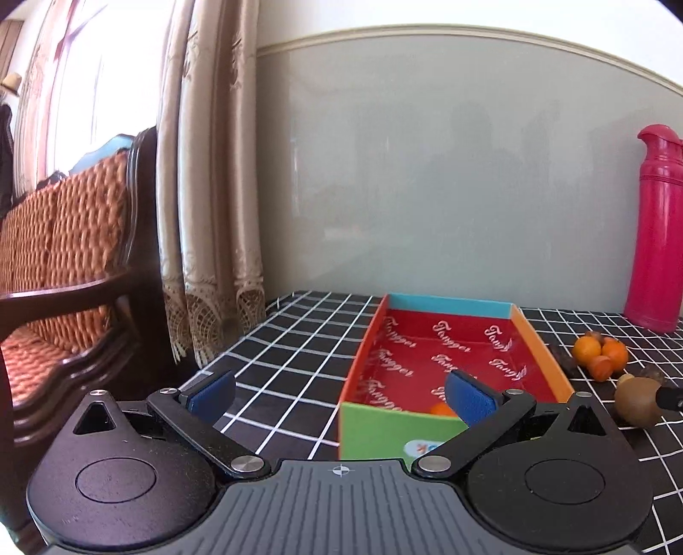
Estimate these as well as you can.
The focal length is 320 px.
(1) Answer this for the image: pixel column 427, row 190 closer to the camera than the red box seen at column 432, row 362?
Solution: No.
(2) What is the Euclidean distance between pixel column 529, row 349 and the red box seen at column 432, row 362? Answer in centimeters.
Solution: 11.0 cm.
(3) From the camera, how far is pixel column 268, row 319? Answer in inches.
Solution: 18.3 in.
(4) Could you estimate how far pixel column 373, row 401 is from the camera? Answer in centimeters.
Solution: 27.4 cm.
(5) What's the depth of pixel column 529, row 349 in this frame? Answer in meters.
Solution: 0.285 m.
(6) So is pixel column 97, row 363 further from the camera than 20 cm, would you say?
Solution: Yes.
